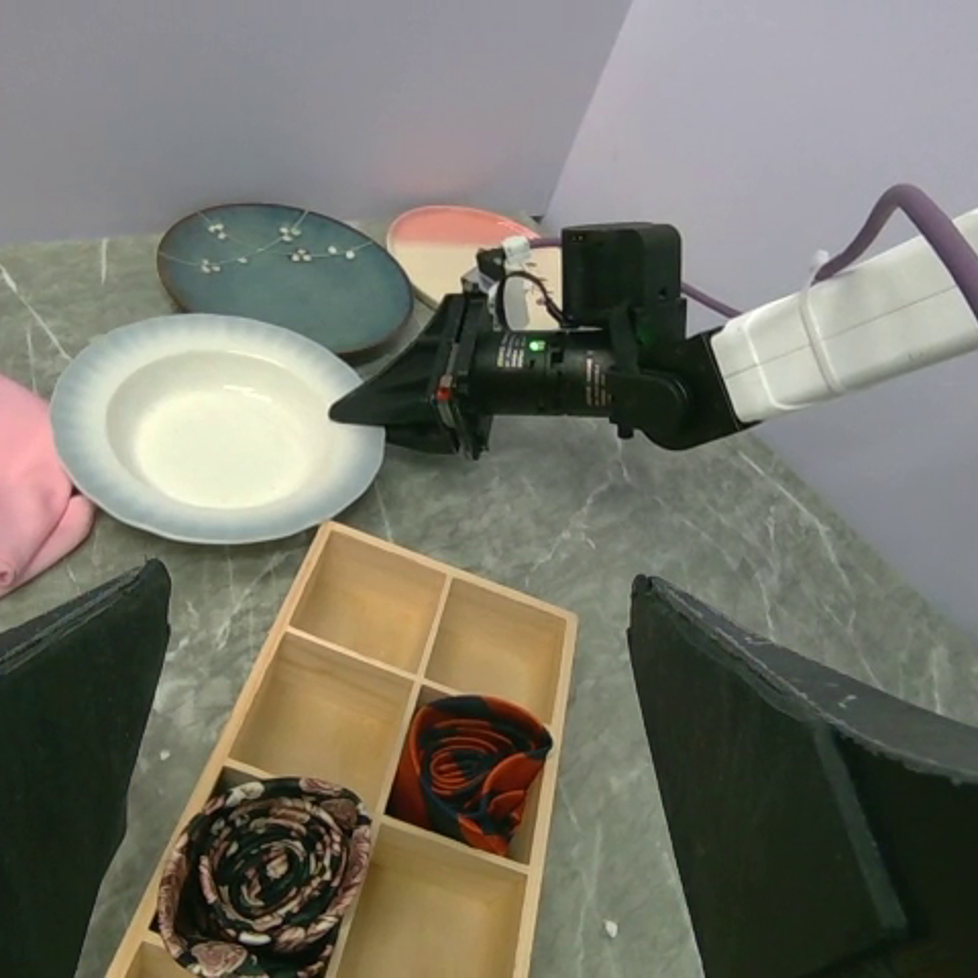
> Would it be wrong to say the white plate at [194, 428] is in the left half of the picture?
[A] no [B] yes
A
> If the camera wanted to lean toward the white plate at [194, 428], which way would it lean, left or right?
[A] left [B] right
A
